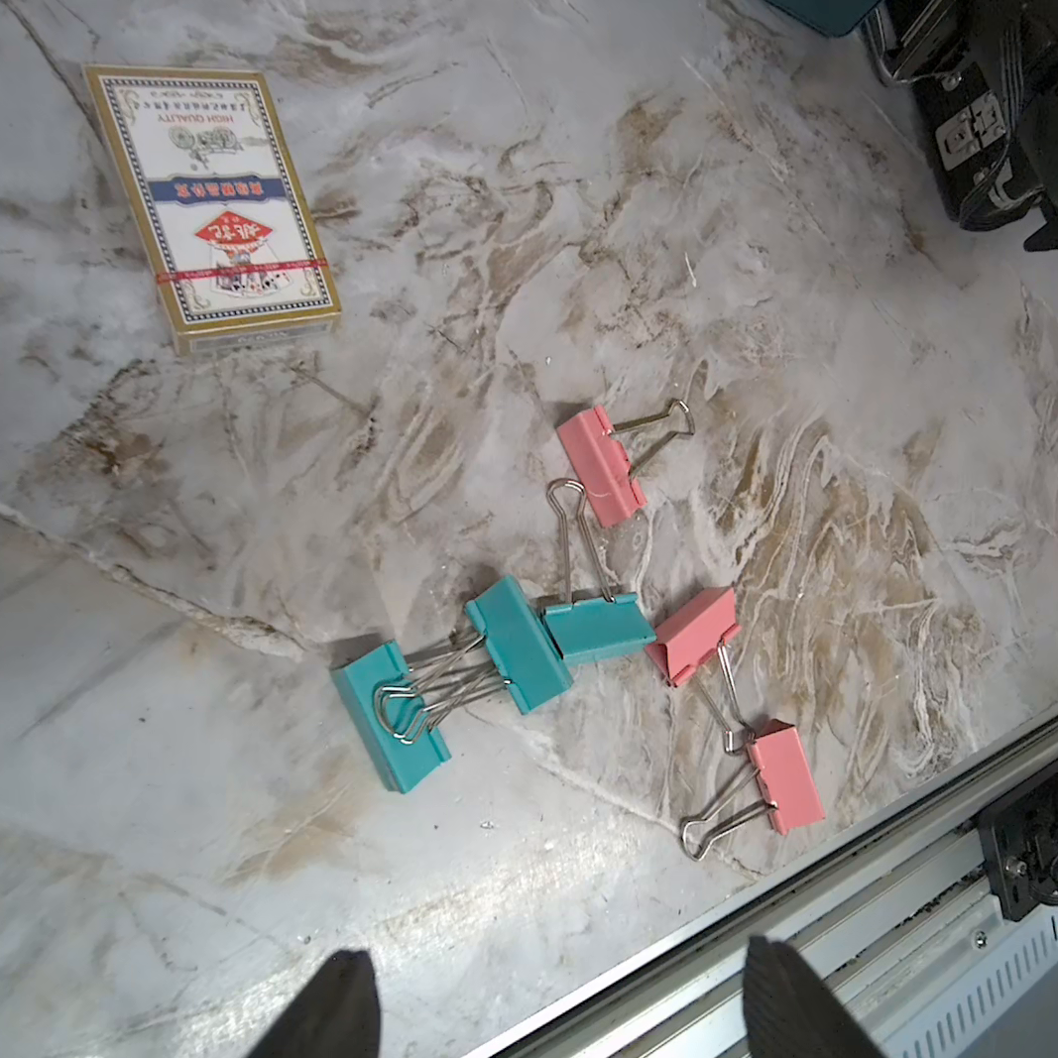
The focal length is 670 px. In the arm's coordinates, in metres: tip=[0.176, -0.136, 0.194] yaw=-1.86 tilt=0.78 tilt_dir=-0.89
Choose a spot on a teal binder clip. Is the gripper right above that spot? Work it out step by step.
Teal binder clip: pixel (519, 645)
Going straight down, the gripper lands at: (328, 810)
Gap right in the image ≈ 0.070 m
Gap up in the image ≈ 0.059 m
Image right, in the arm's axes = (cos(yaw), sin(yaw)) = (cos(-1.86), sin(-1.86)) = (-0.285, -0.958)
Image up, in the arm's axes = (-sin(yaw), cos(yaw)) = (0.958, -0.285)
Move = gap right × image right + gap up × image up = 0.070 × (-0.285, -0.958) + 0.059 × (0.958, -0.285) = (0.037, -0.084) m
Target = tip + move = (0.176, -0.136) + (0.037, -0.084) = (0.213, -0.220) m
Length of the move = √(0.037² + (-0.084)²) = 0.092 m
Lined up (within 0.02 m)? 0.092 ≥ 0.02, so no
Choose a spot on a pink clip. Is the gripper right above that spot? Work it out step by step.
Pink clip: pixel (697, 629)
Going straight down, the gripper lands at: (328, 810)
Gap right in the image ≈ 0.168 m
Gap up in the image ≈ 0.071 m
Image right, in the arm's axes = (cos(yaw), sin(yaw)) = (cos(-1.86), sin(-1.86)) = (-0.285, -0.958)
Image up, in the arm's axes = (-sin(yaw), cos(yaw)) = (0.958, -0.285)
Move = gap right × image right + gap up × image up = 0.168 × (-0.285, -0.958) + 0.071 × (0.958, -0.285) = (0.020, -0.181) m
Target = tip + move = (0.176, -0.136) + (0.020, -0.181) = (0.196, -0.317) m
Length of the move = √(0.020² + (-0.181)²) = 0.182 m
Lined up (within 0.02 m)? 0.182 ≥ 0.02, so no
